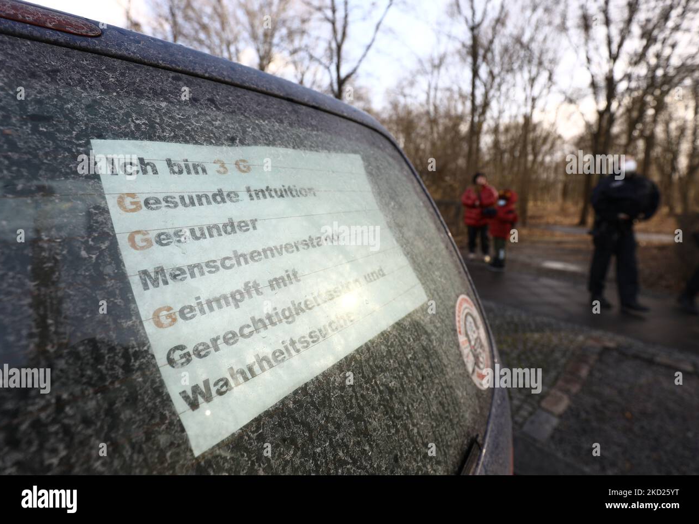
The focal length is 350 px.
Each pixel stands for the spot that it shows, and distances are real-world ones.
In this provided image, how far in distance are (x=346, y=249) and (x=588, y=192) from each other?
21216mm

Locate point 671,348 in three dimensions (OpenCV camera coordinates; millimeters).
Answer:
(3856, 1039, 4140)

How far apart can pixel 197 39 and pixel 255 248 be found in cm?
1709

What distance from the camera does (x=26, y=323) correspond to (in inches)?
15.8

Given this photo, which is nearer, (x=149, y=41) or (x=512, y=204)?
(x=149, y=41)

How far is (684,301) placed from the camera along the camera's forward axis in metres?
5.53

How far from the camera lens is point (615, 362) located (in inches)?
145

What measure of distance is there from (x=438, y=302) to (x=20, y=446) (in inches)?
34.3

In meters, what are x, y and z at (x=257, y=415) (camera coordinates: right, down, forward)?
(-0.13, 0.23, 0.51)

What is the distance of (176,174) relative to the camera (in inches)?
23.2

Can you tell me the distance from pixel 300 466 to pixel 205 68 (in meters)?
0.78

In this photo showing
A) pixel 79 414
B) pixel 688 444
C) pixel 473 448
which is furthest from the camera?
pixel 688 444

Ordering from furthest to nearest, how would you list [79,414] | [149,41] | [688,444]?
1. [688,444]
2. [149,41]
3. [79,414]

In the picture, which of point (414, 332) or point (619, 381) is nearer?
point (414, 332)

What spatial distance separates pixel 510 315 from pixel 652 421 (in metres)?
2.32

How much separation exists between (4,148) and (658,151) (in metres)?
38.5

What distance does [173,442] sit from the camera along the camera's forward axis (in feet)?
1.42

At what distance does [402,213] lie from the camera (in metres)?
1.06

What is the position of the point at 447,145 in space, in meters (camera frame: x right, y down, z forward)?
(3.81, -4.56, 13.55)

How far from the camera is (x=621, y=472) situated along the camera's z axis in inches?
88.8

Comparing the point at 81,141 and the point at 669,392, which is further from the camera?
the point at 669,392

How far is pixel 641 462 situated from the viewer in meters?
2.35

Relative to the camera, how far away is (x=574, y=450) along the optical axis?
8.08 ft
